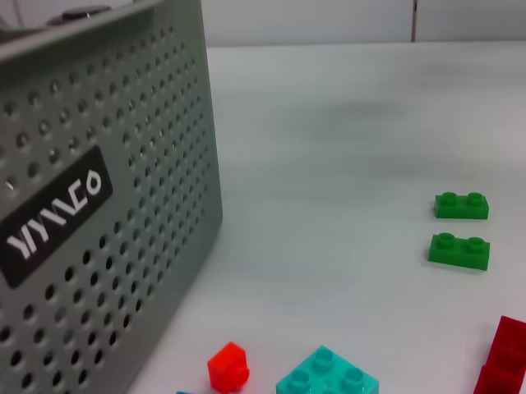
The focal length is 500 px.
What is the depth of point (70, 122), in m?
0.17
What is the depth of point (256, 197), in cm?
38.3
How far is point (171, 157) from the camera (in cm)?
24.4
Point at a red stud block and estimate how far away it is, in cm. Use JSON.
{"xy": [228, 366], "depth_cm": 22.0}
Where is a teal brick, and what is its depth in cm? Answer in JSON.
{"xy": [327, 379], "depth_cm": 21.6}
